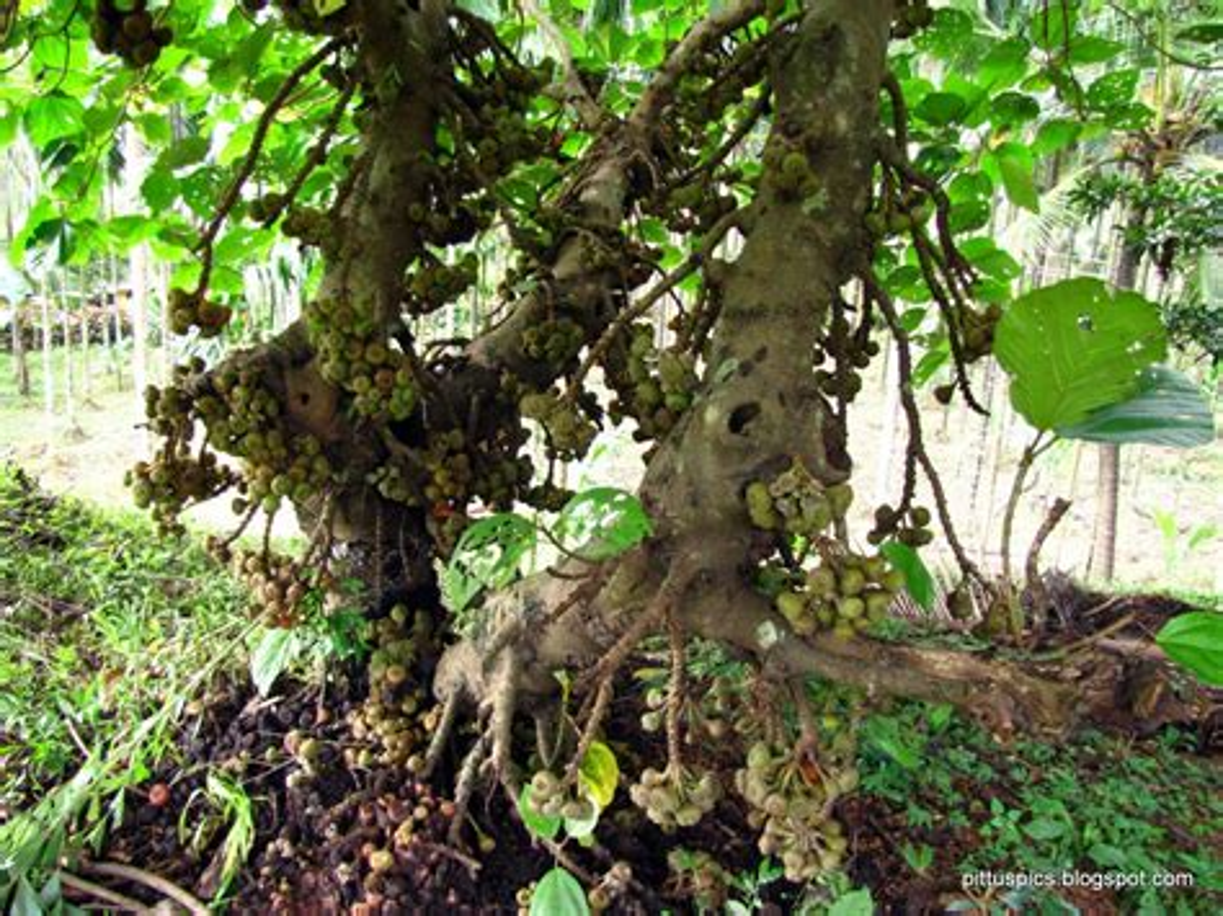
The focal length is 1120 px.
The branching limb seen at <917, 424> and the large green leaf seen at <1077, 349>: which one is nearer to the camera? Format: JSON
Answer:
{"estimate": "large green leaf"}
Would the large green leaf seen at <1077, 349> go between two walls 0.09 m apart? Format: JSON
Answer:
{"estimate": false}
